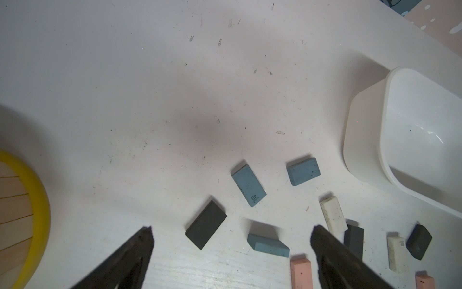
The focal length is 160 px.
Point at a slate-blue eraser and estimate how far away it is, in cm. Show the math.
Position in the image: (262, 244)
Opposite edges: (247, 240), (289, 250)
Span in pixels = sqrt((289 - 247)^2 + (250 - 240)^2) = 43 px
Real span: about 4.9 cm
Distance = focal length * real span / span in pixels = 160 * 4.9 / 43 = 18.2 cm
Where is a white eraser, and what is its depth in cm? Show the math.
Position in the image: (331, 209)
Opposite edges: (325, 219), (342, 213)
Span in pixels = sqrt((342 - 325)^2 + (219 - 213)^2) = 18 px
Real span: about 2.7 cm
Distance = focal length * real span / span in pixels = 160 * 2.7 / 18 = 24.0 cm
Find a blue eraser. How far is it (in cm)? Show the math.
Position in the image: (244, 178)
Opposite edges: (239, 169), (259, 201)
Span in pixels = sqrt((259 - 239)^2 + (201 - 169)^2) = 38 px
Real span: about 4.5 cm
Distance = focal length * real span / span in pixels = 160 * 4.5 / 38 = 18.9 cm
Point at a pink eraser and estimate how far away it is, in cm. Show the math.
Position in the image: (300, 266)
Opposite edges: (291, 275), (311, 273)
Span in pixels = sqrt((311 - 291)^2 + (275 - 273)^2) = 20 px
Real span: about 2.7 cm
Distance = focal length * real span / span in pixels = 160 * 2.7 / 20 = 21.6 cm
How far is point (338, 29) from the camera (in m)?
0.292
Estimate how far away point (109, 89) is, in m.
0.190
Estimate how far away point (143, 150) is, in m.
0.190
